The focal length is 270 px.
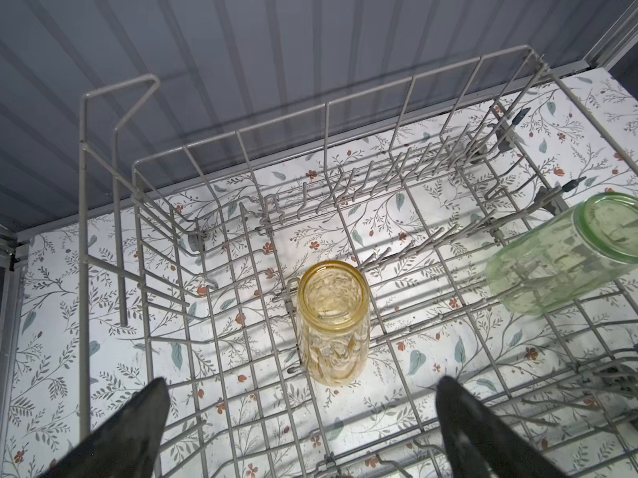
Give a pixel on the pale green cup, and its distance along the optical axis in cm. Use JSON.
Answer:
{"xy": [556, 260], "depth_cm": 26.7}

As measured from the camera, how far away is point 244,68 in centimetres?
36.0

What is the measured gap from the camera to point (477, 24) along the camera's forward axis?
42.7 centimetres

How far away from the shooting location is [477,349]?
374 mm

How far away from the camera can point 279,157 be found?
1.581ft

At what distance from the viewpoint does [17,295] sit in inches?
15.97

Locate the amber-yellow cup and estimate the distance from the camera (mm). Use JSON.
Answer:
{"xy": [333, 327], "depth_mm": 210}

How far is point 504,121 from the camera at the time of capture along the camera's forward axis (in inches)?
15.65

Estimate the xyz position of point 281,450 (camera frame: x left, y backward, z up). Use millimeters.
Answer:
(47, -326, -242)

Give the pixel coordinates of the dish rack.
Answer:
[327,104]

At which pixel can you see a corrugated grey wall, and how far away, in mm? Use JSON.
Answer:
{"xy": [208, 48], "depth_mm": 324}

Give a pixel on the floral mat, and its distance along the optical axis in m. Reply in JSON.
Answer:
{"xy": [54, 331], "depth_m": 0.375}

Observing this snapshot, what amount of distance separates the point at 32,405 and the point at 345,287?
0.47 m

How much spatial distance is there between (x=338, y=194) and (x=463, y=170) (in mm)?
195

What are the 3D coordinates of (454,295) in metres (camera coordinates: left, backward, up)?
(-0.192, -0.398, -0.076)

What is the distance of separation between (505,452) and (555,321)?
426mm

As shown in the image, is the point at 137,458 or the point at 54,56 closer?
the point at 137,458

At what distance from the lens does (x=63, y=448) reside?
32.3cm

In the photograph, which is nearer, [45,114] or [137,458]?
[137,458]

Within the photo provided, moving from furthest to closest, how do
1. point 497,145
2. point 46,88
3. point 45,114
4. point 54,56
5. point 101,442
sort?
1. point 497,145
2. point 45,114
3. point 46,88
4. point 54,56
5. point 101,442

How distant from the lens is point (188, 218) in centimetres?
44.3

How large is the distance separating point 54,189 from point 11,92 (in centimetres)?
17.1
